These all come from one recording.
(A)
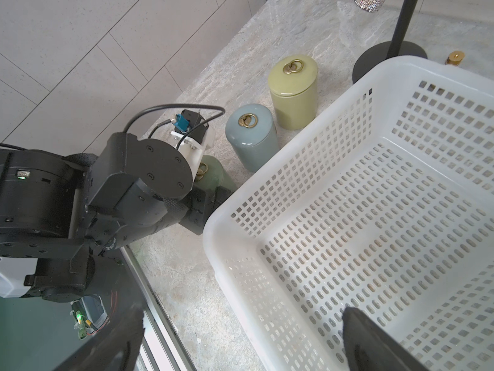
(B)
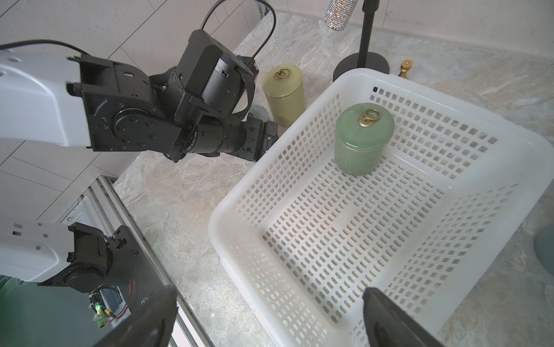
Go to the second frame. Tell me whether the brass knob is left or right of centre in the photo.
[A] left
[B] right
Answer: B
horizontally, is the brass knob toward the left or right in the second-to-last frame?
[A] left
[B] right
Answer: B
